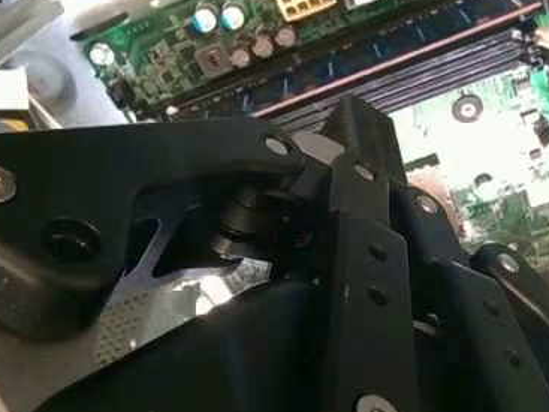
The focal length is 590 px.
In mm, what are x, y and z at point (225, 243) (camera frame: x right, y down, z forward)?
(-9, 7, 110)

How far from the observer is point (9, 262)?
0.222 feet

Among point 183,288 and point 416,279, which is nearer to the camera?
point 416,279

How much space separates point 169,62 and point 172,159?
13.3 cm

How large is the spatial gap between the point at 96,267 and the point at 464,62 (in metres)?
0.170

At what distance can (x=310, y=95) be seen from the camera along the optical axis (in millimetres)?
187

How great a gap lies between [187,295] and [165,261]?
15.1 centimetres

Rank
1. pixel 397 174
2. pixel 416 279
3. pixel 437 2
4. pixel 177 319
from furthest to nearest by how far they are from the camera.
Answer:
pixel 177 319 > pixel 437 2 > pixel 397 174 > pixel 416 279

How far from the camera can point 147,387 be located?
0.217 ft

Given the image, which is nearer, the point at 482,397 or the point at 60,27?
the point at 482,397

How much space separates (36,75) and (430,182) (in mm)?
162

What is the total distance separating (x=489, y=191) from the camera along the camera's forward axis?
24.3 centimetres

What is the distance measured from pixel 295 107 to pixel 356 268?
0.410ft

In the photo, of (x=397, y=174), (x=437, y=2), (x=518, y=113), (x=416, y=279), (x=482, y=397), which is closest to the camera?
(x=482, y=397)

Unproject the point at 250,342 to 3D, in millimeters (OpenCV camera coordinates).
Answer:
(-3, 17, 77)

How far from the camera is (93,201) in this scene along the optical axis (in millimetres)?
80

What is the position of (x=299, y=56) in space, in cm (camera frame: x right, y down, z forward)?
(0.9, -5.2, 20.3)

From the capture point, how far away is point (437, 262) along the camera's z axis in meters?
0.099

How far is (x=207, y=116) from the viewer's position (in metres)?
0.205

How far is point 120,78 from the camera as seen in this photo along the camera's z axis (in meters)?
0.224

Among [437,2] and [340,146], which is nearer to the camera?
[340,146]

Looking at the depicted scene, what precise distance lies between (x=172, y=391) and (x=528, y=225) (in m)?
0.222

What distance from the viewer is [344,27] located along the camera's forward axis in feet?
0.669
